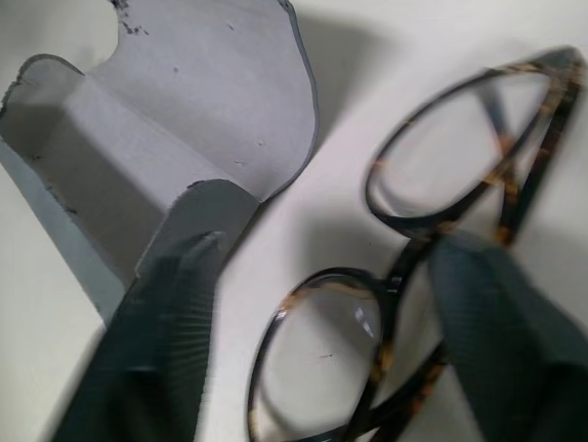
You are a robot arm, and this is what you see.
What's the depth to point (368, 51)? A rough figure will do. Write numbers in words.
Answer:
One hundred forty-eight millimetres.
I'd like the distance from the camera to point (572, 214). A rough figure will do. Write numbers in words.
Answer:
One hundred one millimetres.
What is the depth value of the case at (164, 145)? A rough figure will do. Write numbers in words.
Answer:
One hundred seventy-six millimetres.
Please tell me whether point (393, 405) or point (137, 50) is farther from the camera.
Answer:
Point (137, 50).
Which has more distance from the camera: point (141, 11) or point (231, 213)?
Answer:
Point (141, 11).
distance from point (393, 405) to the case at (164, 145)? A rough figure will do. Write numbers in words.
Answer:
One hundred thirty-six millimetres.
